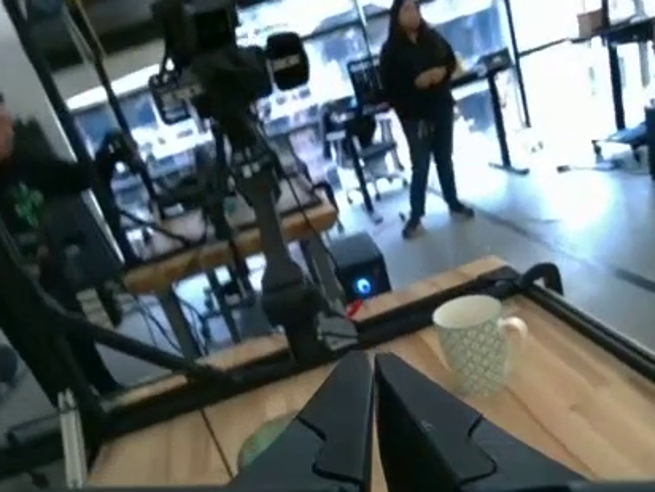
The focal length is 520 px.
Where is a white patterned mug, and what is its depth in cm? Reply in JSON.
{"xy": [472, 325], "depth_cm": 60.3}
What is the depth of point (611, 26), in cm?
369.9
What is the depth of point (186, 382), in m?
0.891
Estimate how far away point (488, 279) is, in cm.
90.5
